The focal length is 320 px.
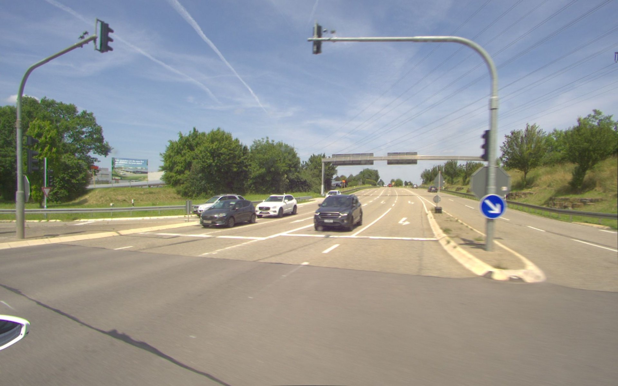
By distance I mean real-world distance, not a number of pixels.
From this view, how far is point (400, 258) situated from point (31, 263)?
9.13m

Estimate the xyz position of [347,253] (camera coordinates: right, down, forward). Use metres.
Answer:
(1.09, 1.51, 9.07)

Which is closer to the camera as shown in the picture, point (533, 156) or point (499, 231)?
point (499, 231)

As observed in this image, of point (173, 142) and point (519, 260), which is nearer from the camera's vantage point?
point (519, 260)

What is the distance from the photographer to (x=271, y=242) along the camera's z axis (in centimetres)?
1147

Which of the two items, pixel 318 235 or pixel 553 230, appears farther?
pixel 553 230

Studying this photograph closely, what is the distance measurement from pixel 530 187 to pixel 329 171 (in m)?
36.3

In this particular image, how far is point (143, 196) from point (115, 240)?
26.2 metres

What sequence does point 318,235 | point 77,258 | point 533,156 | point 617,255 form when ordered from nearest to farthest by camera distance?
point 77,258 < point 617,255 < point 318,235 < point 533,156

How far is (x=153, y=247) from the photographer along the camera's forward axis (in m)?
10.2

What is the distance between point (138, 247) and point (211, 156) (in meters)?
32.1

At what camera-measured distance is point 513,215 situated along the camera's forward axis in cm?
2472

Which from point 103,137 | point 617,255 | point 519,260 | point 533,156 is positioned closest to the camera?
point 519,260

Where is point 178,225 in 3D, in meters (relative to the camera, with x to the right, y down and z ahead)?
(-7.13, 1.41, 17.15)

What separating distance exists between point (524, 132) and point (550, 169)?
5.44m

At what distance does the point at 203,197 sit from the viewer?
4025 centimetres

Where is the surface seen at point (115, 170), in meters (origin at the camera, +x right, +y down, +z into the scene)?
(-27.35, -3.92, 44.50)

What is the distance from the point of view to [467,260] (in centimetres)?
747

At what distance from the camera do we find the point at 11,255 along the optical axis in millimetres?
8603

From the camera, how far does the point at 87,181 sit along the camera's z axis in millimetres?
35960

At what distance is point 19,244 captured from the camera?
1034 cm

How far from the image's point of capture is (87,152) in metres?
44.8

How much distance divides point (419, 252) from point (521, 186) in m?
42.0
